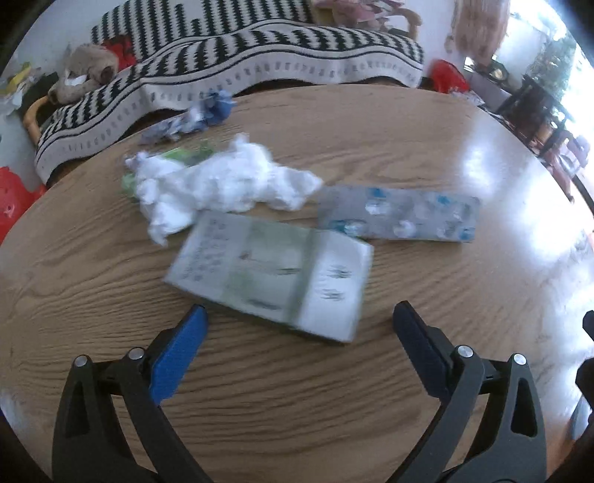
Check whether the round wooden table at pixel x=334, y=389 lies at a greater depth than the blue-and-white crumpled wrapper at pixel x=193, y=119.
no
Compute the depth of the silver blister pack at pixel x=401, y=213 in camera coordinates. Answer in a sentence.
The silver blister pack at pixel x=401, y=213 sits about 123 mm away.
How far does the flat green-and-white box at pixel x=270, y=275 sit from the silver blister pack at pixel x=401, y=213? Tell me briefly.
About 82 mm, straight-line.
Checking: how far is the round wooden table at pixel x=334, y=389 from the blue-and-white crumpled wrapper at pixel x=193, y=119? Answer in a sentence.
It comes to 255 mm.
The spot at x=309, y=407 — depth? Tell me briefly.
About 90 mm.
Where along the depth axis is the crumpled white tissue at pixel x=219, y=185, counting from the camera? Tell me briefly.
129 mm, roughly.
the spot at x=340, y=347 vs the spot at x=351, y=78, which is further away
Answer in a sentence.
That would be the spot at x=351, y=78.
